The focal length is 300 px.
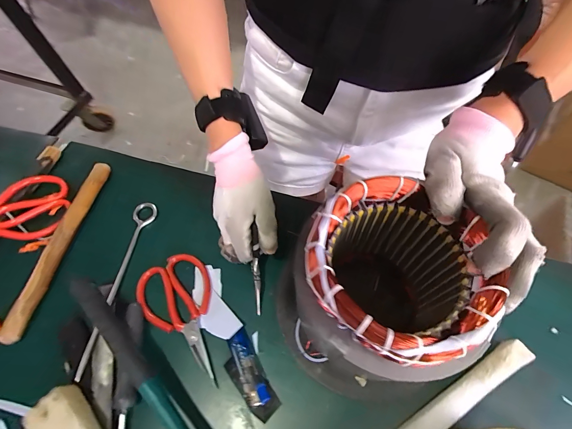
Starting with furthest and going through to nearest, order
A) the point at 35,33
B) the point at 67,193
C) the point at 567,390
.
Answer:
the point at 35,33
the point at 67,193
the point at 567,390

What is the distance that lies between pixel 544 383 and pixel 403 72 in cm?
35.3

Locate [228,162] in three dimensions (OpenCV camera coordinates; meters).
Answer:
(-0.064, -0.058, 0.337)

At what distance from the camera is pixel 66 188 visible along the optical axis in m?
0.430

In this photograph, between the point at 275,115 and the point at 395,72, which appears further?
the point at 275,115

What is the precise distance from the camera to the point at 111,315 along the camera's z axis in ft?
1.045

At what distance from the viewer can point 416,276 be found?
316 millimetres

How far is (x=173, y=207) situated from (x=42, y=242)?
0.553ft

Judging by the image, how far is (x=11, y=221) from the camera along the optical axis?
397mm

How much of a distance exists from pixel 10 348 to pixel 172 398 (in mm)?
204

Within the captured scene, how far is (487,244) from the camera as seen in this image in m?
0.200

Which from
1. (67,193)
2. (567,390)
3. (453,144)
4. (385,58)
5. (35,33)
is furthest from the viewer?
(35,33)

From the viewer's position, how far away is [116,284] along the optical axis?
0.375m

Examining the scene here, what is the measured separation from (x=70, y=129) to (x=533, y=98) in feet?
4.821

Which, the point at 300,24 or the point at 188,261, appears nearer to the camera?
the point at 300,24

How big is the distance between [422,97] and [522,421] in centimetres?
34.9

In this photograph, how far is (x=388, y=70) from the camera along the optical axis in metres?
0.289

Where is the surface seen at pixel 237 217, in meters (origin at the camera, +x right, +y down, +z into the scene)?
(-0.055, 0.003, 0.339)

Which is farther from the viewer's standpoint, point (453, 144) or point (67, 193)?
point (67, 193)

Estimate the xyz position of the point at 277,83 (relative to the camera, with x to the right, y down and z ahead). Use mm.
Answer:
(-11, -167, 382)

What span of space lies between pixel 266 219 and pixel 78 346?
25.3 cm

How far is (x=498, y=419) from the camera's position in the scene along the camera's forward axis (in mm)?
302

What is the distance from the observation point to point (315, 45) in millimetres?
304
